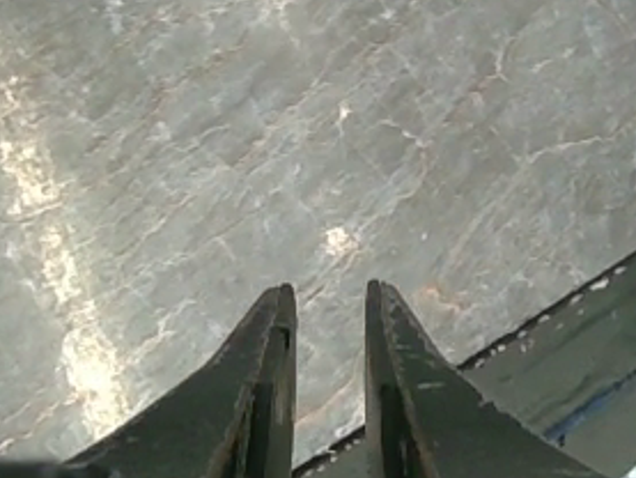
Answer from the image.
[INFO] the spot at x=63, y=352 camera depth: 0.282 m
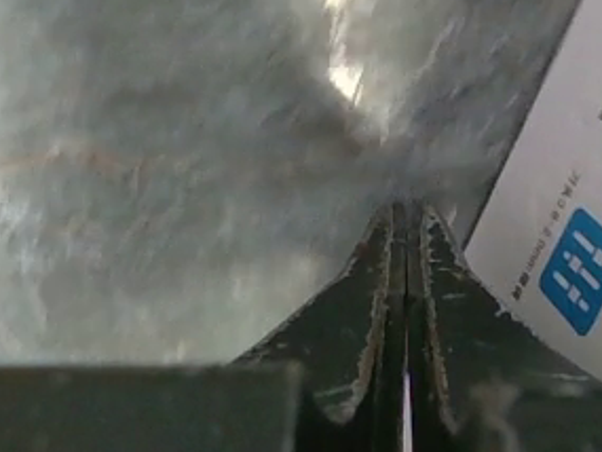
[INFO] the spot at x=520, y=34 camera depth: 0.138 m
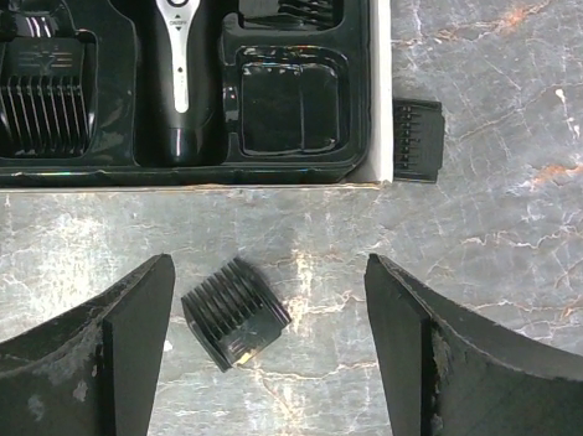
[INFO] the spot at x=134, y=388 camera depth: 0.110 m
